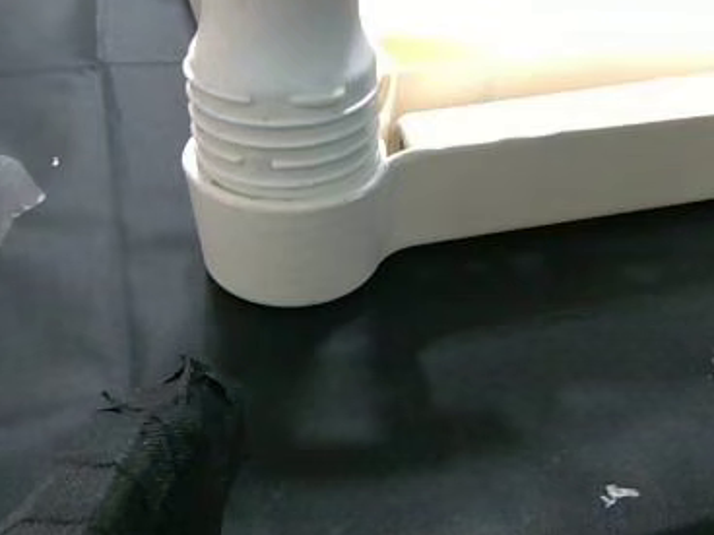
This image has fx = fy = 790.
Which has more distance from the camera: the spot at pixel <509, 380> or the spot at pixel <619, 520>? From the camera's viewpoint, the farther of the spot at pixel <619, 520> and the spot at pixel <509, 380> is the spot at pixel <509, 380>.
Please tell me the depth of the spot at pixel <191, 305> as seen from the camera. The photo places the spot at pixel <191, 305> at a depth of 251 millimetres.
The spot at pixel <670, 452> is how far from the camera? The estimated depth of the spot at pixel <670, 452> from the camera is 210 millimetres.
